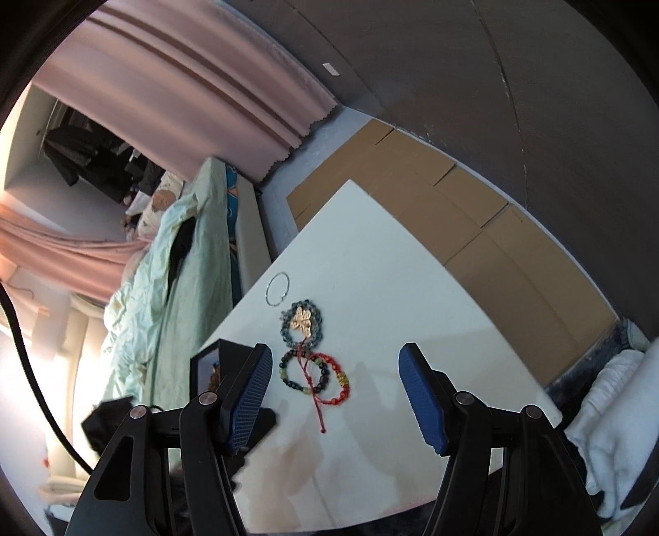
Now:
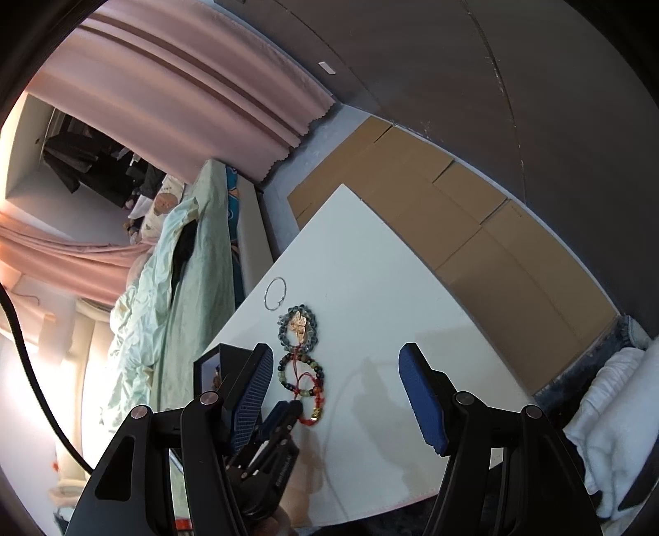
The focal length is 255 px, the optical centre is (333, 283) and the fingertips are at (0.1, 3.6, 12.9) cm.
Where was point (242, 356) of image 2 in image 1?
[241, 354]
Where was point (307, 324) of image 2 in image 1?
[312, 318]
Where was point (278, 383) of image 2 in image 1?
[279, 381]
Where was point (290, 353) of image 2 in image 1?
[293, 349]
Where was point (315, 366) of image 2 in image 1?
[319, 363]
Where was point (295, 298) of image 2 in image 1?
[299, 294]
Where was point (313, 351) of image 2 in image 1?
[318, 347]
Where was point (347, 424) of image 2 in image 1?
[350, 424]
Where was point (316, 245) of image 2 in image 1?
[321, 240]
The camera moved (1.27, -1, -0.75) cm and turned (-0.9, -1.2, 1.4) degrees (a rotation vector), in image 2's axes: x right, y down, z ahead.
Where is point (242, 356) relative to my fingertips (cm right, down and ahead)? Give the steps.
Match in image 1: (241, 354)
Lens distortion: small
With the camera's turn undone = (241, 354) rotated by (0.9, 1.2, -1.4) degrees = (249, 351)
Disparity in x = 249 − 242 = 7 px, too small to triangulate
Estimated depth ≈ 33.1 cm
Right of the camera ≈ -12.7 cm
Down from the camera ≈ 10.2 cm
Offset = (right, down, depth) − fingertips = (-12.7, 10.2, 33.1) − (0.1, 3.6, 12.9) = (-12.8, 6.6, 20.2) cm
Is that point where the fingertips would close? no
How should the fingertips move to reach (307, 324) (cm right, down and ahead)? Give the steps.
Match in image 1: (312, 318)
Lens distortion: small
With the camera's turn undone = (312, 318) rotated by (0.9, 1.2, -1.4) degrees = (318, 314)
Disparity in x = 318 − 307 = 11 px
Pixels from centre = 318 − 333 = -15 px
Depth = (focal length × move right − pixels from centre × move ahead) / disparity = (255 × 1.27 − (-15) × (-0.75)) / 11 = (323.85 − 11.25) / 11 = 312.6 / 11 = 28.4 cm
Right of the camera = (x − centre x) × depth / focal length = (307 − 333) × 28.4 / 255 = -2.9 cm
Down from the camera = (y − centre y) × depth / focal length = (324 − 283) × 28.4 / 255 = 4.6 cm
Offset = (right, down, depth) − fingertips = (-2.9, 4.6, 28.4) − (0.1, 3.6, 12.9) = (-3.0, 1.0, 15.5) cm
Is that point where the fingertips would close? no
